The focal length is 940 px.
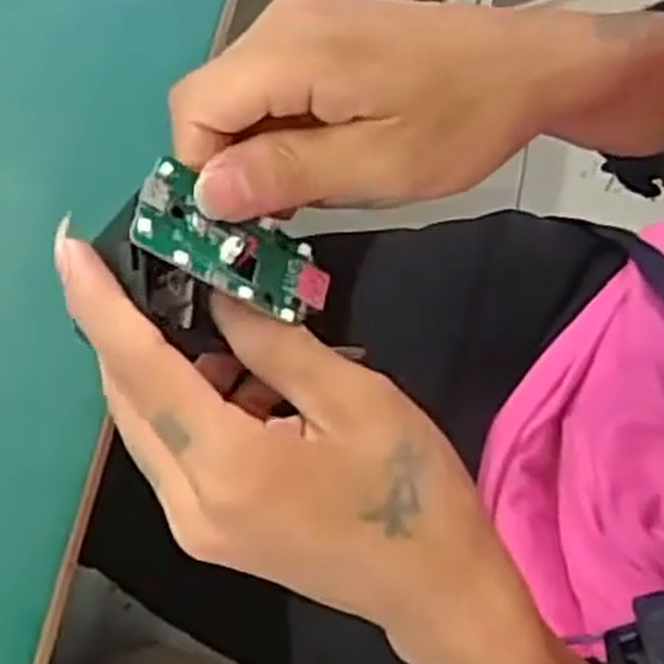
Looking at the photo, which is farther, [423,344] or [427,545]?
[423,344]

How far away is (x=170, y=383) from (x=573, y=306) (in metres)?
0.365

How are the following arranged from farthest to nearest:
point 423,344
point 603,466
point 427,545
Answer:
point 423,344, point 603,466, point 427,545

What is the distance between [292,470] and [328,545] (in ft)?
0.080

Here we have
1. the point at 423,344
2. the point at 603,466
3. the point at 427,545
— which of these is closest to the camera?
the point at 427,545

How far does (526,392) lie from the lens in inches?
20.51

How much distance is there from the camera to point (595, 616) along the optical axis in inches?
19.00

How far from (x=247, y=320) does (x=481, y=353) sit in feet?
0.961

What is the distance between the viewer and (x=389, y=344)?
543 mm

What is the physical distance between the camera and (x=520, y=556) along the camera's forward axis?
0.507m

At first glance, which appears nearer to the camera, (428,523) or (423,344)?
(428,523)

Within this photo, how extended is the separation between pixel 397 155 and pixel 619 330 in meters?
0.292

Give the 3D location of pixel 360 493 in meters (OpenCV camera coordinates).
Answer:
(0.008, 0.044, 0.259)

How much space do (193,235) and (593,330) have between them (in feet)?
1.059

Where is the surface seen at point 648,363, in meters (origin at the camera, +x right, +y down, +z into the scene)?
(0.166, 0.016, 0.490)

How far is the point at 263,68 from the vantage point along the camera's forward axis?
0.259 m

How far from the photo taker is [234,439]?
0.820 feet

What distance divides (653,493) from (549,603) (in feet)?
0.270

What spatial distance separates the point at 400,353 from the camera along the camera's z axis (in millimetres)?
544

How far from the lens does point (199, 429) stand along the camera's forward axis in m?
0.249

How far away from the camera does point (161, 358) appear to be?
251 millimetres

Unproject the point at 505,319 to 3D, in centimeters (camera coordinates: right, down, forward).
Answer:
(10.3, -0.8, 55.5)
